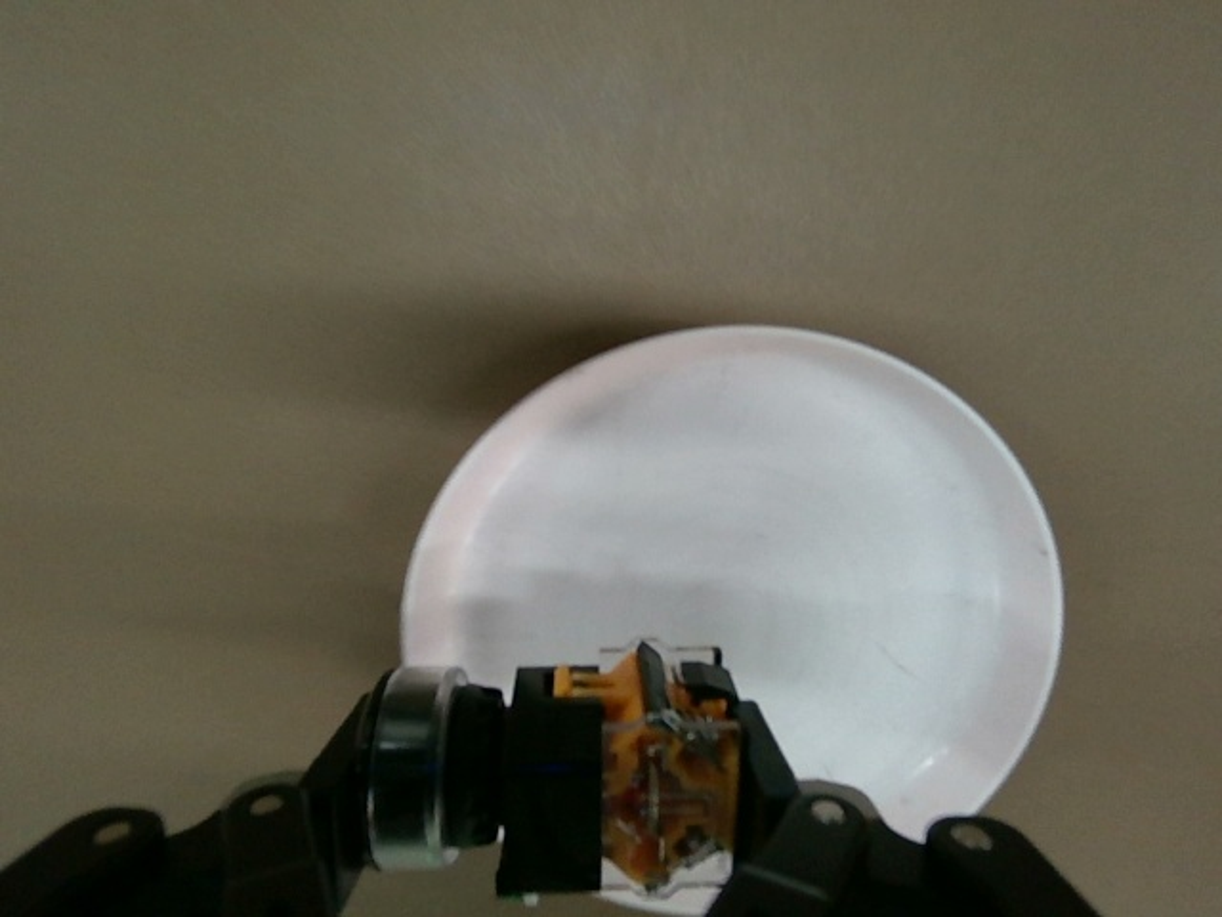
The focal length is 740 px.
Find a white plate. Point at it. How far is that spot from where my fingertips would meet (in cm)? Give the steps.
Where the fingertips would meet: at (567, 730), depth ~ 16.4 cm
White plate: at (774, 495), depth ~ 20.5 cm
Forward = object depth - fingertip depth = 20.5 - 16.4 = 4.1 cm
Right of the fingertips ~ 5.5 cm
Down from the fingertips ~ -5.0 cm
Total distance = sqrt(forward**2 + right**2 + down**2) = sqrt(4.1**2 + 5.5**2 + (-5.0)**2) = 8.5 cm
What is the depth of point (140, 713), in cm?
22.7
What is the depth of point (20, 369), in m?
0.199
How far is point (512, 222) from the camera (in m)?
0.189
